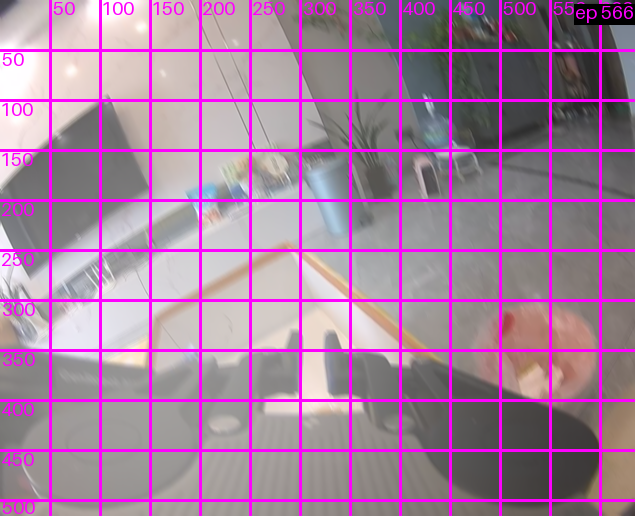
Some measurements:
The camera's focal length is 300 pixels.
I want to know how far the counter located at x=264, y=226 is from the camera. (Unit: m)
1.69 meters

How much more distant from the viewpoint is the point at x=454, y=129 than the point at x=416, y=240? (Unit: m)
0.50 meters

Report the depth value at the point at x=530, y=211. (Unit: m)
1.12 meters

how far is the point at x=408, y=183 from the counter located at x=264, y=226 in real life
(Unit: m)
1.05 meters

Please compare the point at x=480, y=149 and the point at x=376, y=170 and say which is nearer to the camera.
The point at x=376, y=170

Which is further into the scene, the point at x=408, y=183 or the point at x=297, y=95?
The point at x=408, y=183

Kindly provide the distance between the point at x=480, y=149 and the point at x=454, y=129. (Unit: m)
0.49 meters

